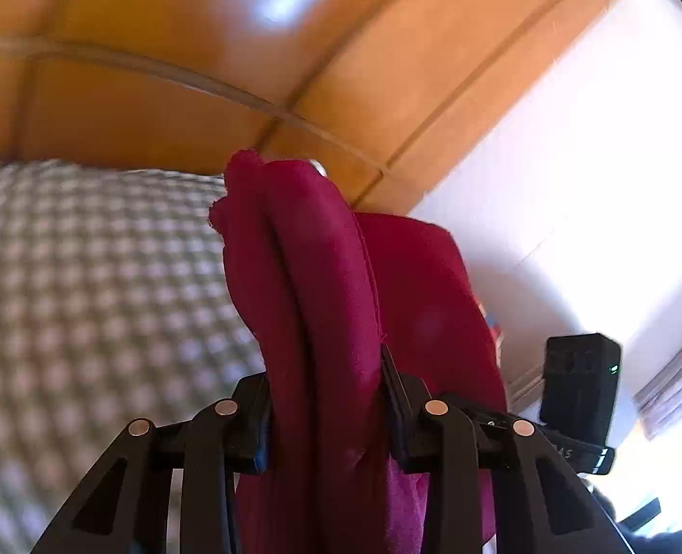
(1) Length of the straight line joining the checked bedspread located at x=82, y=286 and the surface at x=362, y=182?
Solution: 68.0cm.
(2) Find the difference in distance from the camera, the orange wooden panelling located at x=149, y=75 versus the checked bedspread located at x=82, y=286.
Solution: 6.5cm.
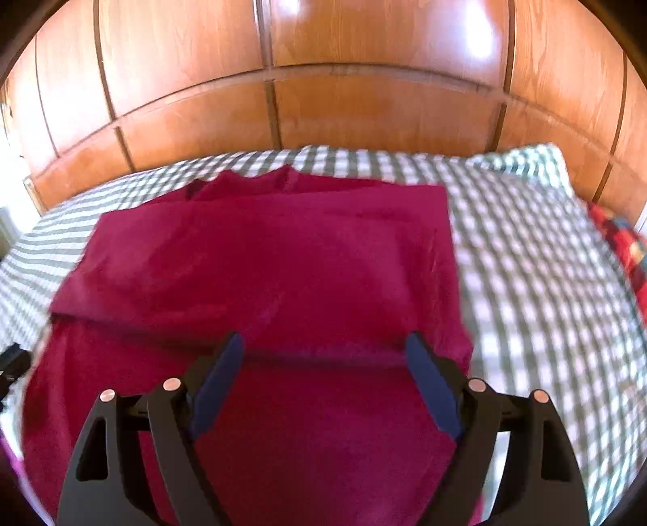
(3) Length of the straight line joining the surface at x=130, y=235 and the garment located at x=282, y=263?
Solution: 17.0cm.
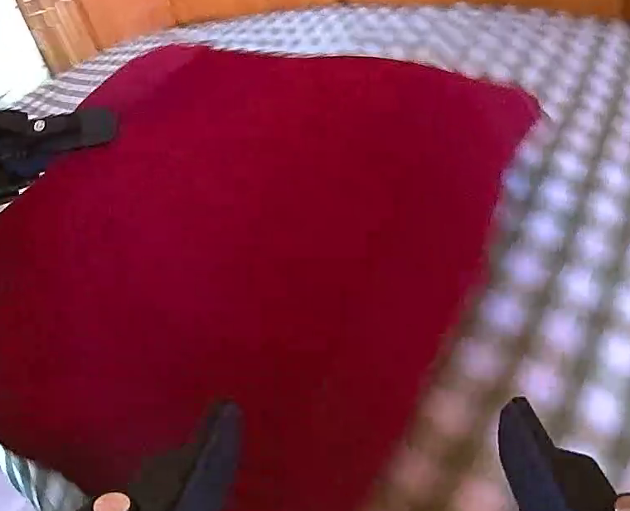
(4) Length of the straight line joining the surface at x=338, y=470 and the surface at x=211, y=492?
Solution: 9.5cm.
